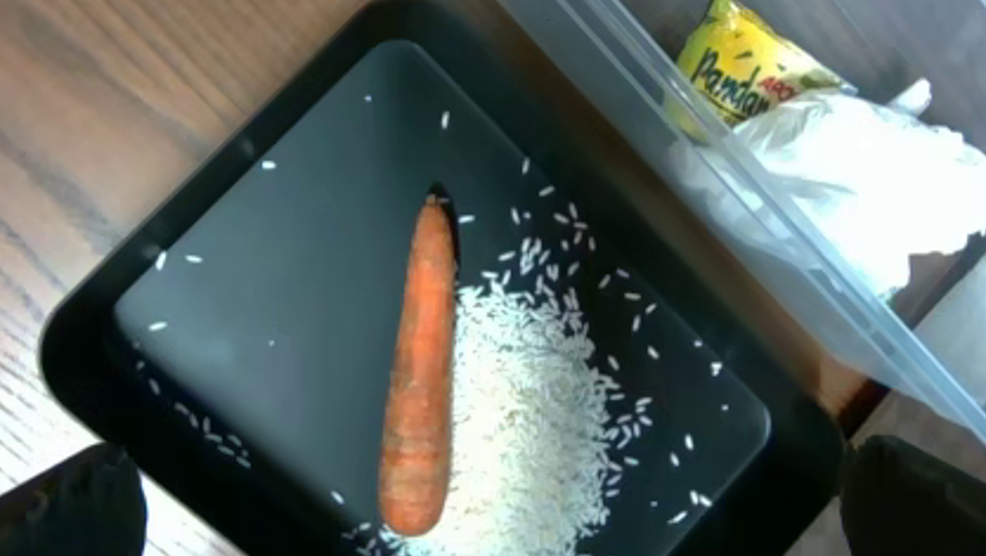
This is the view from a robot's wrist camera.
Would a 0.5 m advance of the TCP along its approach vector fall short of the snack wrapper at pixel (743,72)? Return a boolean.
false
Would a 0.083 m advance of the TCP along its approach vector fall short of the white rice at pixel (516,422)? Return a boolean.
true
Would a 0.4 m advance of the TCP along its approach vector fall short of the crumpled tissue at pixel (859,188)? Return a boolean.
false
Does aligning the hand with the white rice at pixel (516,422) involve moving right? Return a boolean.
true
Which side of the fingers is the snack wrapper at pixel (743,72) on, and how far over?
right: 11.0 cm
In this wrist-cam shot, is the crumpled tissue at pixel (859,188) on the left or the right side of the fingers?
right
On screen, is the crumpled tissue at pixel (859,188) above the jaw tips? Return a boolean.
true
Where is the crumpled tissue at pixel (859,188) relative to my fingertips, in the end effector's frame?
right: 14.7 cm, down: 5.3 cm, forward: 20.4 cm
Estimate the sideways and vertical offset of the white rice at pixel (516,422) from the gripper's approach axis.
right: 1.3 cm, down: 15.1 cm
